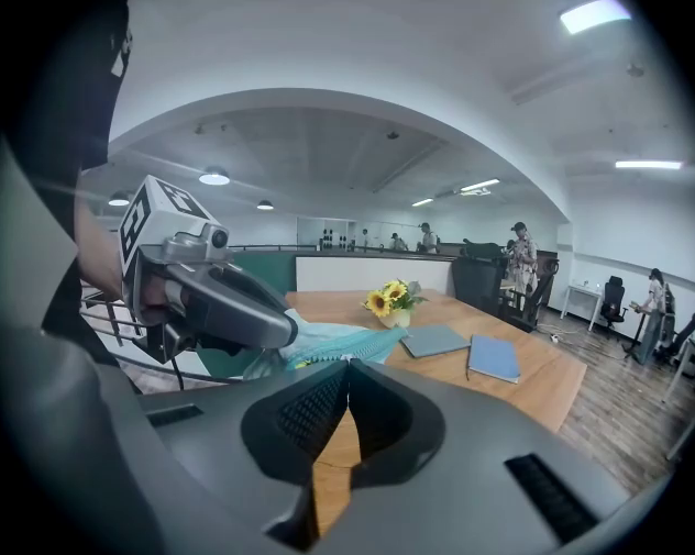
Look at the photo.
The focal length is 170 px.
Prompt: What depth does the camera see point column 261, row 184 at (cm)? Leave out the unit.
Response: 380.6

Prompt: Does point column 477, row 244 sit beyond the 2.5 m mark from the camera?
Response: No.

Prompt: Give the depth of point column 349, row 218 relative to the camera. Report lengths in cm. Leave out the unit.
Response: 472.3

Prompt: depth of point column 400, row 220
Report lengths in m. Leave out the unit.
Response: 5.024

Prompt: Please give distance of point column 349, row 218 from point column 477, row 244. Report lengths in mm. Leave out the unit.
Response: 4053

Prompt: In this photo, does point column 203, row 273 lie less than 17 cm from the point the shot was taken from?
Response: Yes.

